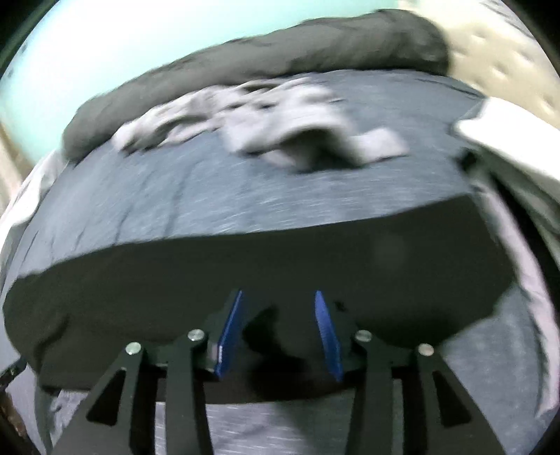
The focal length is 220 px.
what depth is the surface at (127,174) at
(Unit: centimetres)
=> about 38.6 centimetres
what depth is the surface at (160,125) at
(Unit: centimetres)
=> about 39.2 centimetres
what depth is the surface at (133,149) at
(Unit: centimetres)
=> about 44.3 centimetres
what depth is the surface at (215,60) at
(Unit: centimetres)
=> about 53.0 centimetres
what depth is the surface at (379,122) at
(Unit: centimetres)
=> about 31.6 centimetres
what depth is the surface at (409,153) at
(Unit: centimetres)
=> about 25.4 centimetres
